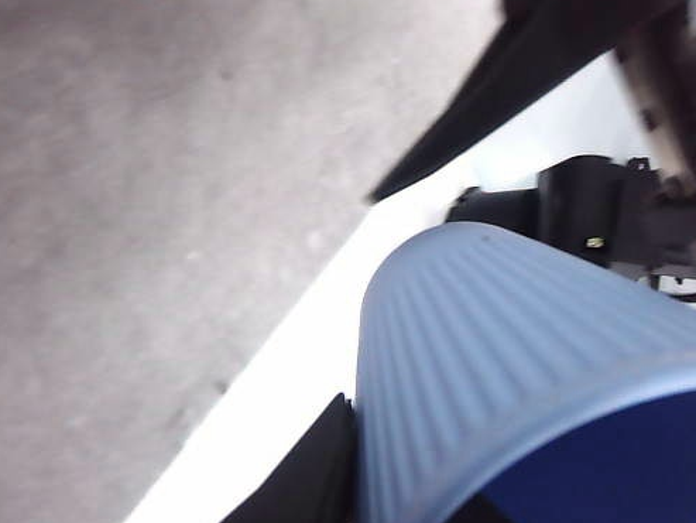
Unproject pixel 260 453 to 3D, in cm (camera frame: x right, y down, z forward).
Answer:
(-4.9, 10.6, 35.9)

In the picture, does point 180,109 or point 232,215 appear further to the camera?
point 232,215

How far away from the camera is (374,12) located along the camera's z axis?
1.393 ft

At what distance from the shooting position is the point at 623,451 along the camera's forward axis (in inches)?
5.26

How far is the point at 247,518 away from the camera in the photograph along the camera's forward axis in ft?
0.28

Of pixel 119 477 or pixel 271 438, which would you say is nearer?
pixel 119 477

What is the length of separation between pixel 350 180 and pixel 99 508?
23.0 cm

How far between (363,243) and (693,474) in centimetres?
30.8

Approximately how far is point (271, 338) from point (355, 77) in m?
0.17

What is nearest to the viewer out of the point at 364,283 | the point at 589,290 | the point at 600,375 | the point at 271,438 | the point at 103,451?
the point at 600,375

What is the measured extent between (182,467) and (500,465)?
28.2 centimetres

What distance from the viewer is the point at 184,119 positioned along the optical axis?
1.049 feet

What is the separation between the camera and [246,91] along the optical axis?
1.140ft

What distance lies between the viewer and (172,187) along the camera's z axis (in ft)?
1.04

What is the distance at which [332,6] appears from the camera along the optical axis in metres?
0.40

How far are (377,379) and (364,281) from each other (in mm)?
315

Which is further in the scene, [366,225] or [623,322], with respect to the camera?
[366,225]

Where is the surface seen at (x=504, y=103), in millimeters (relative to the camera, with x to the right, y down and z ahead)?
(43, -43, 175)

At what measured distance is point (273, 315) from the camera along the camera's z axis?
1.194 feet

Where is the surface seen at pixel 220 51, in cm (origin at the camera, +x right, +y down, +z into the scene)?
(-6.6, -10.9, 33.5)

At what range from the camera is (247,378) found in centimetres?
35.2

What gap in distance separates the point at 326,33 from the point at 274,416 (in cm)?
23.0

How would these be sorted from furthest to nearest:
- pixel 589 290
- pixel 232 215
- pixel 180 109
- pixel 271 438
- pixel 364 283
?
pixel 364 283, pixel 271 438, pixel 232 215, pixel 180 109, pixel 589 290
